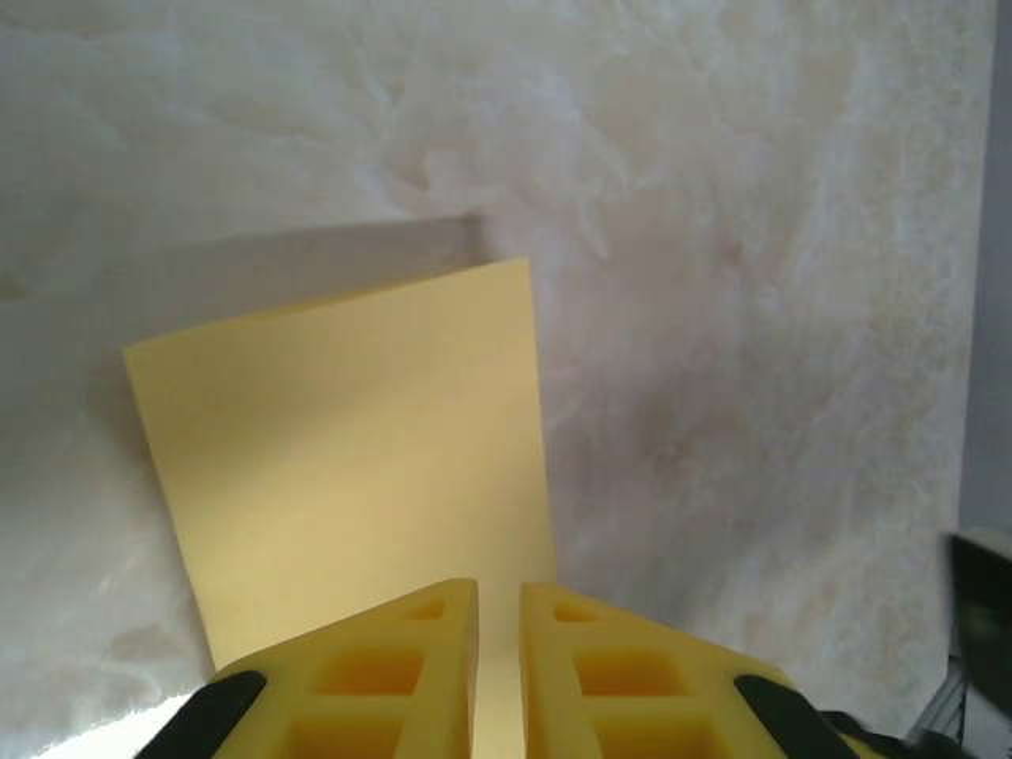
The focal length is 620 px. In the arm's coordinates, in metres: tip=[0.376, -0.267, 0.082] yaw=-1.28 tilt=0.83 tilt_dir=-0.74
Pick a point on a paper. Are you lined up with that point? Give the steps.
Paper: pixel (350, 451)
Spot straight below the gripper: (319, 527)
Error right in the image: about 0.007 m
Error up in the image: about 0.016 m
Image right, in the arm's axes = (cos(yaw), sin(yaw)) = (cos(-1.28), sin(-1.28)) = (0.287, -0.958)
Image up, in the arm's axes = (-sin(yaw), cos(yaw)) = (0.958, 0.287)
Move = error right * image right + error up * image up = 0.007 * (0.287, -0.958) + 0.016 * (0.958, 0.287) = (0.017, -0.002) m
Goal = tip + move = (0.376, -0.267) + (0.017, -0.002) = (0.393, -0.269) m
Distance to move = sqrt(0.017^2 + (-0.002)^2) = 0.017 m
Lined up (within 0.02 m)? 0.017 < 0.02, so yes
